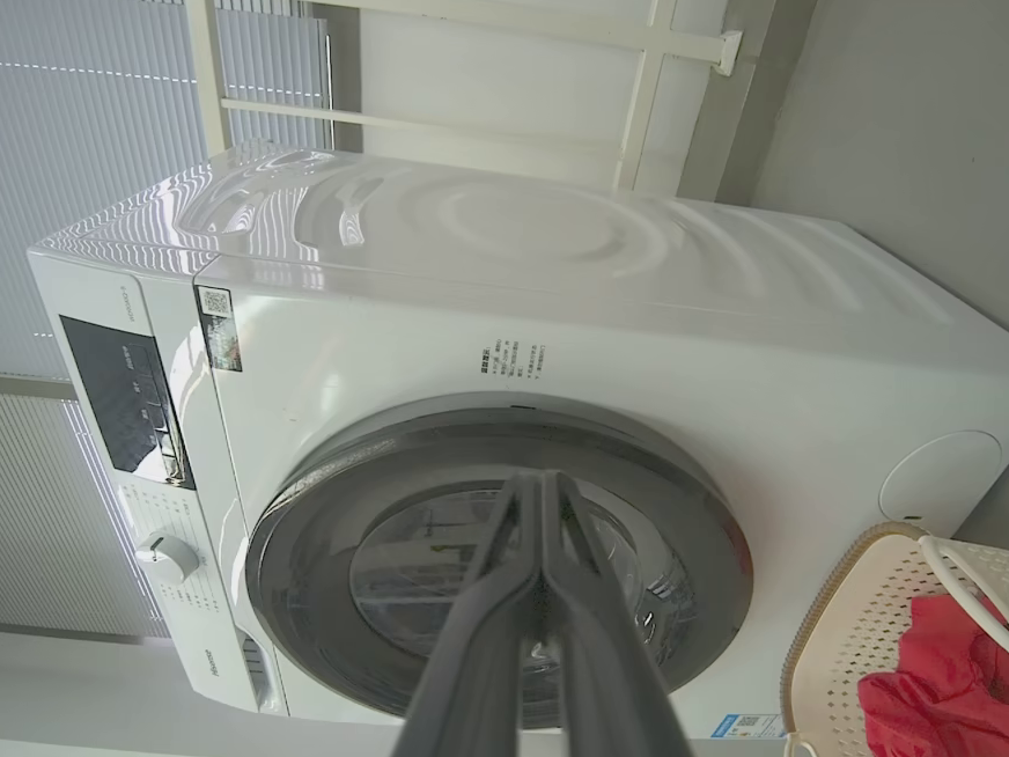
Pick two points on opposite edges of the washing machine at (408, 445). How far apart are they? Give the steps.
Physical size ≈ 76.7 cm
Opposite edges: (83, 405), (966, 515)
Size in pixels = √((966 - 83)² + (515 - 405)²) = 890 px
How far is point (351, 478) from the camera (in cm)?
44.0
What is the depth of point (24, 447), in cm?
149.4
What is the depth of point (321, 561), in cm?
51.6
